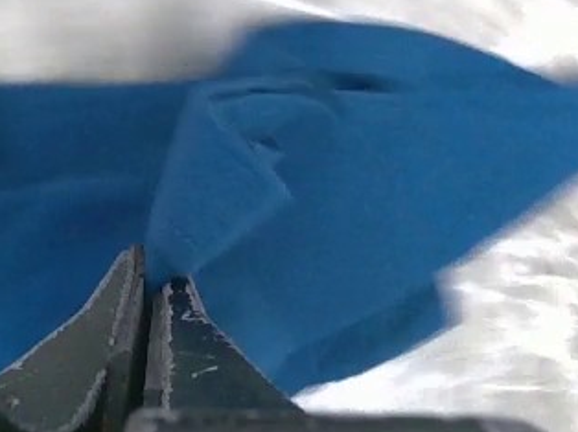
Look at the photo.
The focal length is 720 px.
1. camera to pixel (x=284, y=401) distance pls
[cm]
8.3 cm.
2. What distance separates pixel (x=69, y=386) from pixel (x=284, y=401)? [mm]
24 mm.
